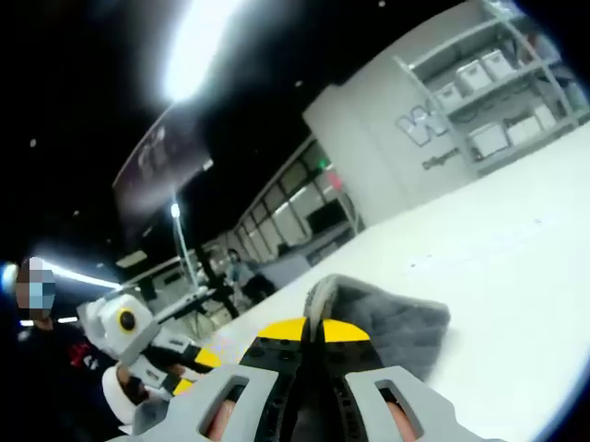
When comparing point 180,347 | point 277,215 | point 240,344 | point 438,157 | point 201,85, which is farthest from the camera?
point 277,215

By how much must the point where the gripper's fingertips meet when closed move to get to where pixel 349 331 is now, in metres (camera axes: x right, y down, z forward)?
(0.012, 0.001, -0.033)

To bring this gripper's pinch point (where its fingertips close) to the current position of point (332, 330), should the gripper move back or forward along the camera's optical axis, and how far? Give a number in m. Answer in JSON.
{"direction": "back", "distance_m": 0.030}

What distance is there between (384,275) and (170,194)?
64.8 cm

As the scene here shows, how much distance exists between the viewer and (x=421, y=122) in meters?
1.777

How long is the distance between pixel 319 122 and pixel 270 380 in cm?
306.8

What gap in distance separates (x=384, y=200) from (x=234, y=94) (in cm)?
235.7

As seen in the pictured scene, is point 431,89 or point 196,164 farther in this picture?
point 431,89

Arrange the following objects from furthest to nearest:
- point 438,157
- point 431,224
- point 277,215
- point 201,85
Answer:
1. point 277,215
2. point 438,157
3. point 201,85
4. point 431,224

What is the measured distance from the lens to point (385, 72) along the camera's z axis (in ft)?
5.812

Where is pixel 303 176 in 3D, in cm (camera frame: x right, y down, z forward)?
(-6.0, -107.9, 391.5)

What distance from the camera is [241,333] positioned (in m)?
0.417

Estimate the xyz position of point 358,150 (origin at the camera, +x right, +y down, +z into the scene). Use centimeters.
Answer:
(70.0, -106.7, 244.7)

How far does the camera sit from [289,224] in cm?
463.1

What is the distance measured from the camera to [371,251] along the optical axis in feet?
1.873

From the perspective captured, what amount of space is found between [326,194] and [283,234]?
1.711m

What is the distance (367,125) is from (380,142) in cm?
28.9

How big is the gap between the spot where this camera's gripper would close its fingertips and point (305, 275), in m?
0.634

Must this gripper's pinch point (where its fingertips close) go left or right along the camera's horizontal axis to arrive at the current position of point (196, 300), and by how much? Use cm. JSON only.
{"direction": "left", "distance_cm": 31.5}

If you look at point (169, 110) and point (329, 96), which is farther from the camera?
point (329, 96)

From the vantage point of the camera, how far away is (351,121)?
7.712ft

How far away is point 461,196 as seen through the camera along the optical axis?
50.5 cm

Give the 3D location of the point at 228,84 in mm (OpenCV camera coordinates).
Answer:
(-879, -1621, 1610)

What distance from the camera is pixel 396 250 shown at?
1.446 ft

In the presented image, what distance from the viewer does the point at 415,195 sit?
2.162 m

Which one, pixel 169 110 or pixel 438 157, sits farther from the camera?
pixel 438 157

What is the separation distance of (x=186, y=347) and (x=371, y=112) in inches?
108.83
